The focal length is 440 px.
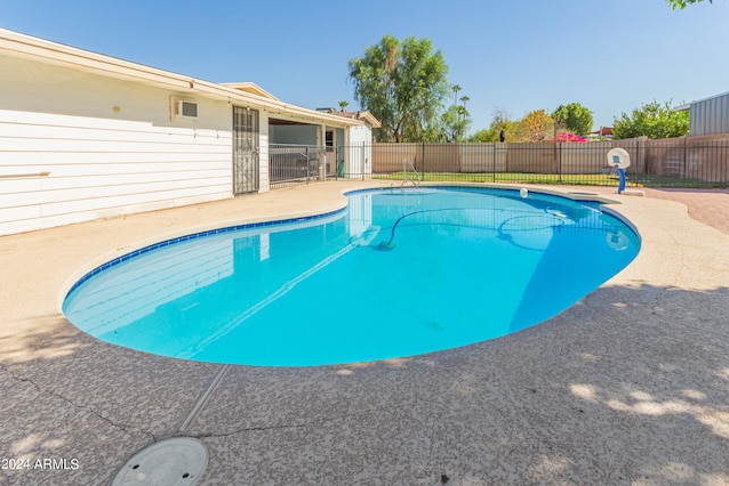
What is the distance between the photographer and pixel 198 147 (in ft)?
32.9

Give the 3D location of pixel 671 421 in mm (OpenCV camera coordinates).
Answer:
(1286, 749, 1842)

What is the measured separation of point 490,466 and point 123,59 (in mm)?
8176

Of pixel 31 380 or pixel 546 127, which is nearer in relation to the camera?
pixel 31 380

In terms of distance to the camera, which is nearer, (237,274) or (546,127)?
(237,274)

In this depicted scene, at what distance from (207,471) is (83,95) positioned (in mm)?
7603

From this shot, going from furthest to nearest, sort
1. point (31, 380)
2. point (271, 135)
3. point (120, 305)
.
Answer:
point (271, 135)
point (120, 305)
point (31, 380)

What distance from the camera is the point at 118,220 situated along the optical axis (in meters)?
7.62

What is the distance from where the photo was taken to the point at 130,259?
5711mm

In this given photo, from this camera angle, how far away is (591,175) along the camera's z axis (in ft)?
71.2

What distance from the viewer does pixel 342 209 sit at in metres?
10.6

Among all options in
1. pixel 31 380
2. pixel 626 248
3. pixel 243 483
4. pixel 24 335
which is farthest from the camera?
pixel 626 248

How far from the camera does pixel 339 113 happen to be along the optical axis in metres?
21.3

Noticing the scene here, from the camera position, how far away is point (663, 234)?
20.6 ft

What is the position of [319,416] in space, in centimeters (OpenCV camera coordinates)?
(-19, 75, 189)

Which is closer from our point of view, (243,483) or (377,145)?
(243,483)

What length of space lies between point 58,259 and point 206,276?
5.19 feet

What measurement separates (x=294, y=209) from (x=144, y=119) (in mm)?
3342

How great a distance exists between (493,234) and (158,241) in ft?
19.3

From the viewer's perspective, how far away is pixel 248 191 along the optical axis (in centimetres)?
1229

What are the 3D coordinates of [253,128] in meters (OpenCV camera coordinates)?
(-3.12, -3.22, 12.27)

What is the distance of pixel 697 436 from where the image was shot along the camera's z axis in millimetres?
1738

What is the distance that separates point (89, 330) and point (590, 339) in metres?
4.01
